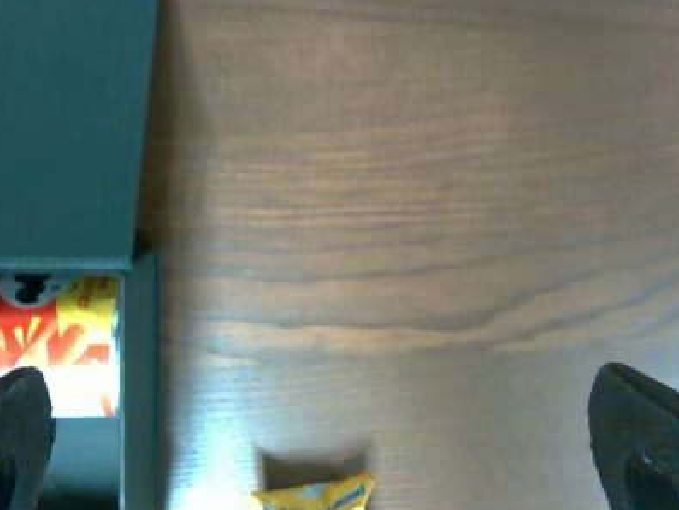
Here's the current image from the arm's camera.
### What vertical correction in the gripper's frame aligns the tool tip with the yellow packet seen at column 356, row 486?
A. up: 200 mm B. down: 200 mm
B

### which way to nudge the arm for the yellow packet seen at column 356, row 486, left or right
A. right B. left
A

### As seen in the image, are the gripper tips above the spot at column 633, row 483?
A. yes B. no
A

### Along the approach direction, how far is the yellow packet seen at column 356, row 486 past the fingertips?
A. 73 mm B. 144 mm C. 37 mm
B

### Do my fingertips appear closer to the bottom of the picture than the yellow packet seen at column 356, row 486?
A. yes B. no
B

